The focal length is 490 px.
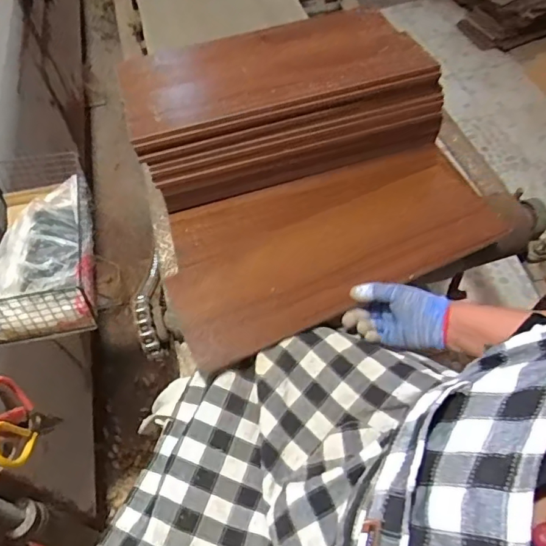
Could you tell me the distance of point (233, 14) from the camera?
1.333m

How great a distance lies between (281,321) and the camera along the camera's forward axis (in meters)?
0.642

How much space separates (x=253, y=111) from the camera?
0.714m

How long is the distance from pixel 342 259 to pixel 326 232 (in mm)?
59

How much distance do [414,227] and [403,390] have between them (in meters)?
0.257

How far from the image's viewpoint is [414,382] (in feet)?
1.857

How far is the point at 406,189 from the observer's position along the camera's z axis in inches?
29.80

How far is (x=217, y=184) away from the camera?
0.782 meters

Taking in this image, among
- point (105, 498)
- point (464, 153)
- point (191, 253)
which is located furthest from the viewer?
point (105, 498)

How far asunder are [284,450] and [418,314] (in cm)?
23.2

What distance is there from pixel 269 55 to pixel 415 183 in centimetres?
32.6

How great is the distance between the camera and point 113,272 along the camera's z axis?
160.6 cm

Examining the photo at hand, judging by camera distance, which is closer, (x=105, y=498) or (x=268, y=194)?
(x=268, y=194)

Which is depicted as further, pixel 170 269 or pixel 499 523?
pixel 170 269

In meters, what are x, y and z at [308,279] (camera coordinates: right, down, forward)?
(0.049, 0.009, 0.675)

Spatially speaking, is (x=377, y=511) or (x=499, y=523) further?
(x=377, y=511)

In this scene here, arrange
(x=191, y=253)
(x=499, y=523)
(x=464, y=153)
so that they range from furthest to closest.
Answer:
(x=464, y=153), (x=191, y=253), (x=499, y=523)

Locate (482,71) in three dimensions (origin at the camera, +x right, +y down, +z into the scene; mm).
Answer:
(1041, -1002, 2423)

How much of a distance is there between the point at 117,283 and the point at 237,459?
111.1cm

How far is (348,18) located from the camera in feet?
2.869

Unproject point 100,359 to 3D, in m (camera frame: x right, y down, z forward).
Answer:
(-0.514, 0.257, 1.454)

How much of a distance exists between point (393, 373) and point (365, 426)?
70 mm

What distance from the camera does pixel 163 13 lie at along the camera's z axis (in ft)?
4.370
